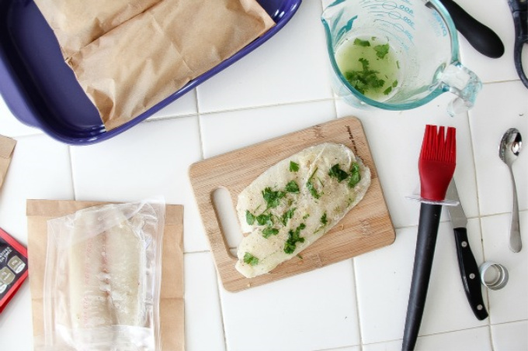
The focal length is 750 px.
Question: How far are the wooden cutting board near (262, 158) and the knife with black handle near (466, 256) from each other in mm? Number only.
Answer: 259

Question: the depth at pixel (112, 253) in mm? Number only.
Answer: 830

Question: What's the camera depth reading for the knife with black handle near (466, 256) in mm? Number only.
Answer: 852

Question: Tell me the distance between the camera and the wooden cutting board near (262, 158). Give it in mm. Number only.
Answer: 841

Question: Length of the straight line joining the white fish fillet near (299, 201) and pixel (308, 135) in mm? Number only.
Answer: 77

